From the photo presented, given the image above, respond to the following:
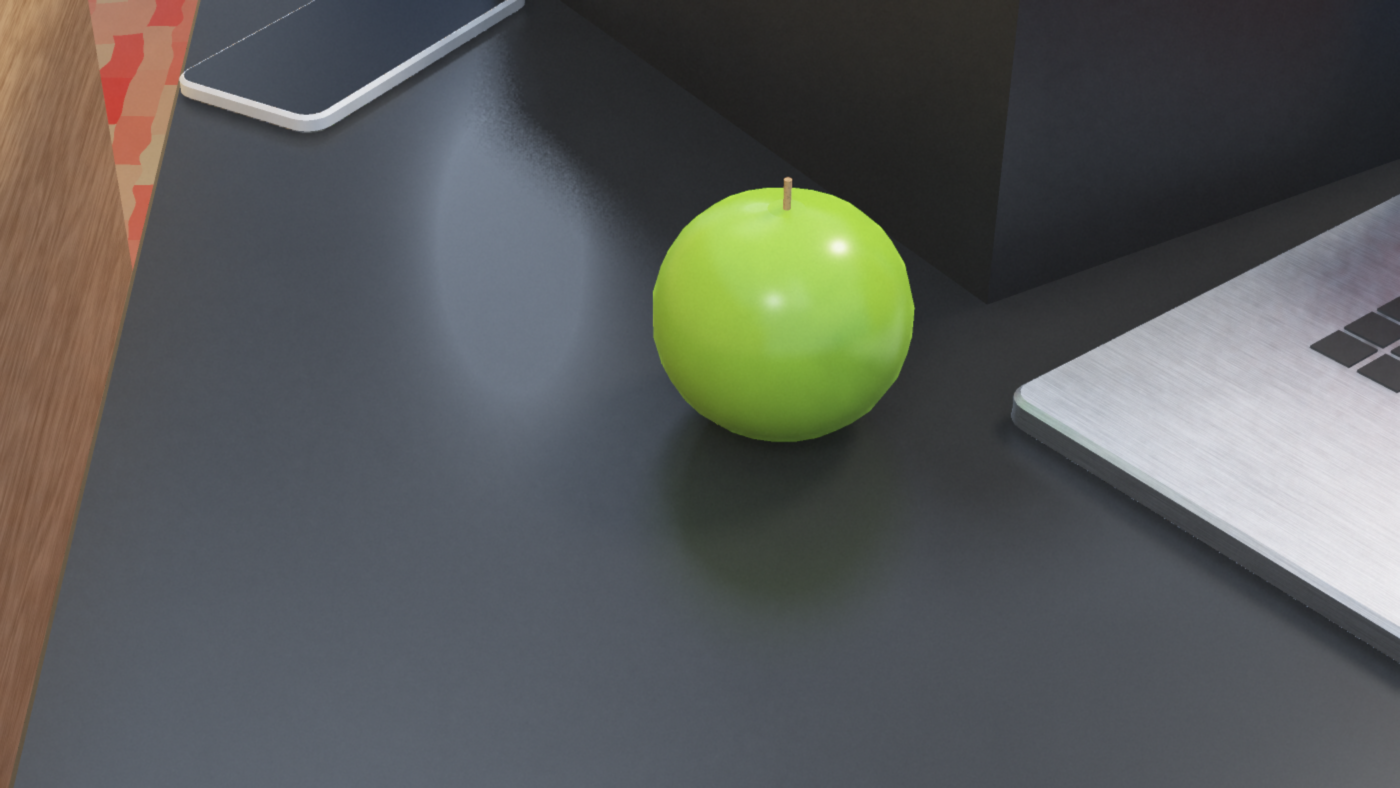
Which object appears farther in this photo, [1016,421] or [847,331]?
[1016,421]

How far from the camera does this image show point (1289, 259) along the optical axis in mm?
752

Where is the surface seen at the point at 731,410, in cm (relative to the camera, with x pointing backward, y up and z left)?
(-64.4, -0.5, -1.0)

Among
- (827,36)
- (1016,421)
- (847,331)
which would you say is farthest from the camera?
(827,36)

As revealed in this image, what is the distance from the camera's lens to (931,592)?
613mm

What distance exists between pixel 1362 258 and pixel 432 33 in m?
0.41

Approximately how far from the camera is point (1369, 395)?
680 millimetres

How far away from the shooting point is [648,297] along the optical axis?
0.75 metres

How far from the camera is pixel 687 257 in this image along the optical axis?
644 millimetres

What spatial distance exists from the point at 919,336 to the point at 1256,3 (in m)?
0.17

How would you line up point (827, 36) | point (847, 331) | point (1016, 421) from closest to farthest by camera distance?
1. point (847, 331)
2. point (1016, 421)
3. point (827, 36)

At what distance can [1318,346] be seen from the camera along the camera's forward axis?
2.304 ft

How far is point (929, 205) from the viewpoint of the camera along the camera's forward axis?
2.488 ft

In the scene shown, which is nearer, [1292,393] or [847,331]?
[847,331]

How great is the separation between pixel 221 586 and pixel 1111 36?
35.0 cm

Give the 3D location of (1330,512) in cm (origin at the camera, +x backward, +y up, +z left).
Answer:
(-62.8, -3.6, -19.1)

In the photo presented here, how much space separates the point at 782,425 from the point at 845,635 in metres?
0.08

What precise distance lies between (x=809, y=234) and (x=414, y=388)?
15.1cm

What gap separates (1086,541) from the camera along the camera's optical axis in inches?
24.95

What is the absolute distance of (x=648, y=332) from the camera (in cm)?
72.8

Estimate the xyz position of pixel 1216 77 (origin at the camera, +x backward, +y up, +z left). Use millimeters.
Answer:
(-754, 115, -188)

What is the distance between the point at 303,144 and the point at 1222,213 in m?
0.37
